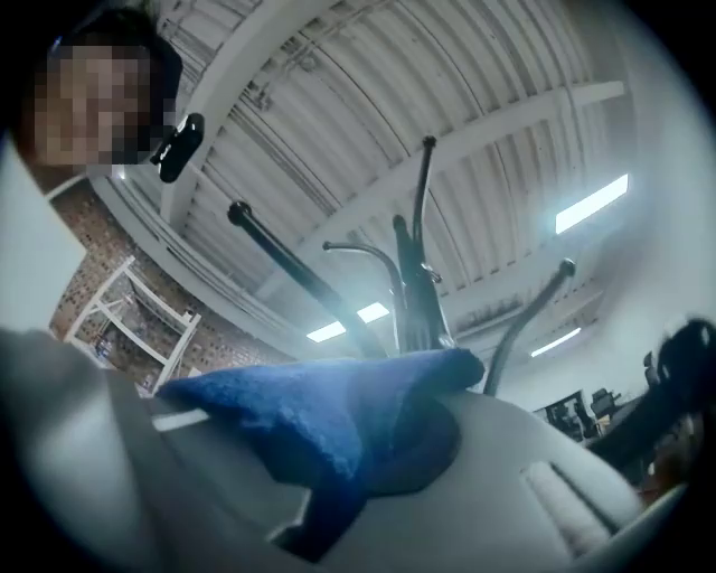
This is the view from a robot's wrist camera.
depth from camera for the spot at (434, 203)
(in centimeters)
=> Roughly 144.2 centimeters.
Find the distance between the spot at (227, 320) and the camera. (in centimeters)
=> The depth is 203.0 centimeters.
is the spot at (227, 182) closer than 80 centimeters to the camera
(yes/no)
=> no
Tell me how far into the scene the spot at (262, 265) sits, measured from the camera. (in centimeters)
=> Roughly 213.5 centimeters from the viewpoint.
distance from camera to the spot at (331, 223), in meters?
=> It's 1.430 meters away.
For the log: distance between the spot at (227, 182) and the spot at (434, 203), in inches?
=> ~85.0 inches
